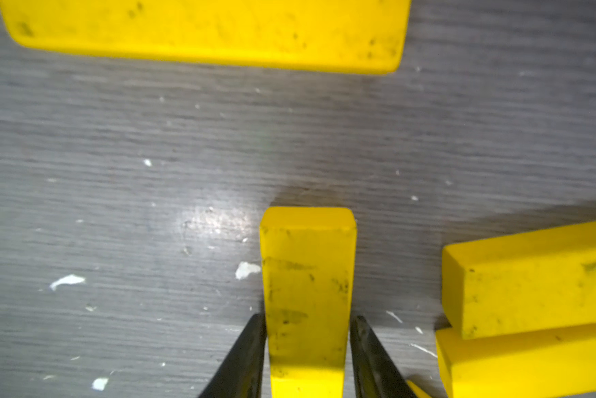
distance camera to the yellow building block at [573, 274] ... 7.1 centimetres
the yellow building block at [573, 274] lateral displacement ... Right: 7.9 centimetres
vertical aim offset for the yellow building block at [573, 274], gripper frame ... Up: 3.5 centimetres
